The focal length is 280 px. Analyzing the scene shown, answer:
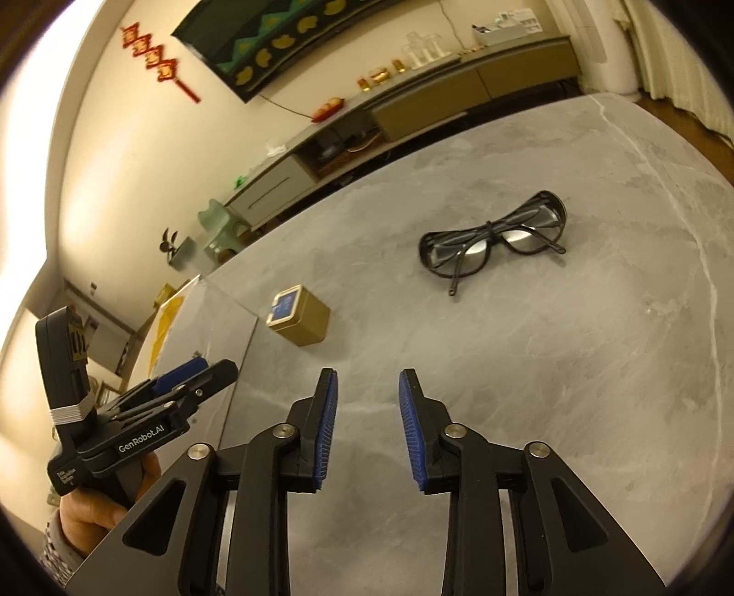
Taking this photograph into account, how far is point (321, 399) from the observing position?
10.0 cm

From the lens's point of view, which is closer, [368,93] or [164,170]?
[368,93]

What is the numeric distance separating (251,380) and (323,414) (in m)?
0.325

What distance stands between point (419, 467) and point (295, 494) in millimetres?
228

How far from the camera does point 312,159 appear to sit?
1.513 meters

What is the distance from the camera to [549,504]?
1.80 inches

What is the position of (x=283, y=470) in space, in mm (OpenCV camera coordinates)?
(-23, 48, 68)

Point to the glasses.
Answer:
(493, 241)

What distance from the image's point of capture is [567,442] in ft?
0.442

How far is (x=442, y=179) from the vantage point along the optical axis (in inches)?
14.60

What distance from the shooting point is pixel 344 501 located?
0.201 metres

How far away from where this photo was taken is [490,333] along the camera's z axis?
21.5 centimetres

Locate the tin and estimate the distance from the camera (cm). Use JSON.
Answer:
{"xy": [299, 317], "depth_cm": 30.6}

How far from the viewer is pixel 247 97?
1.251 m

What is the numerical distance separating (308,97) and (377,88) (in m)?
0.459

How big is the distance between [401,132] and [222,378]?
141.3cm

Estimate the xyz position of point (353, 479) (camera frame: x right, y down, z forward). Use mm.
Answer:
(-9, 153, 210)

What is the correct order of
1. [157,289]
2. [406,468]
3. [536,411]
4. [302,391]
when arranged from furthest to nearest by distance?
[157,289] > [302,391] > [406,468] > [536,411]

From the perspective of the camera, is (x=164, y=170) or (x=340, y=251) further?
(x=164, y=170)
